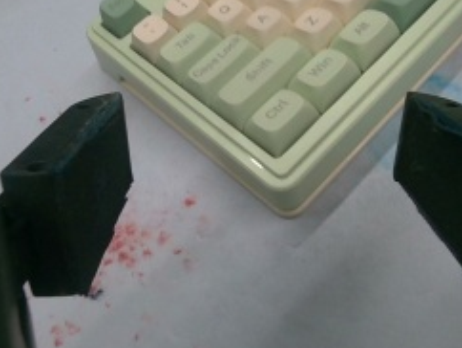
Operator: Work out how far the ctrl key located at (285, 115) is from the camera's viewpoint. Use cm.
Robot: Close to 14.3 cm.
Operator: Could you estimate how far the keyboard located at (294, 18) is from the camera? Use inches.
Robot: Its depth is about 6.7 in.
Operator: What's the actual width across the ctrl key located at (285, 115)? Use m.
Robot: roughly 0.022 m
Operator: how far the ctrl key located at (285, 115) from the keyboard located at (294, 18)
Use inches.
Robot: They're about 2.0 in apart.
